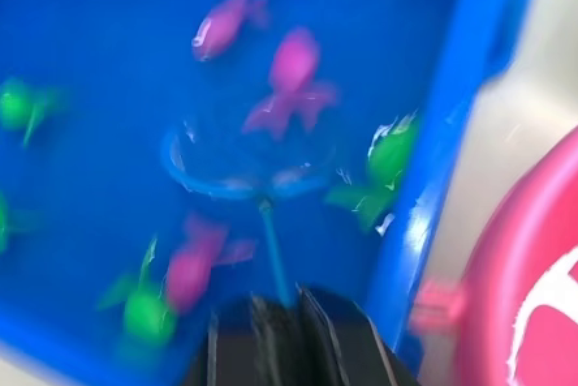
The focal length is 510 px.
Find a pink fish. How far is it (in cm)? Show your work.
Location: (302, 97)
Edge pixels: (278, 139), (318, 48)
Size in pixels = sqrt((318 - 278)**2 + (139 - 48)**2) = 99 px
Physical size ~ 3.8 cm
Distance = focal length * physical size / size in pixels = 510 * 3.8 / 99 = 19.6 cm
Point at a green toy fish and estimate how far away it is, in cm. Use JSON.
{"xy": [150, 318], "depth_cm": 19.6}
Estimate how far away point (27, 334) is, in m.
0.147
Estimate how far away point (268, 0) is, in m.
0.205
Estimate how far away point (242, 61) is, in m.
0.207
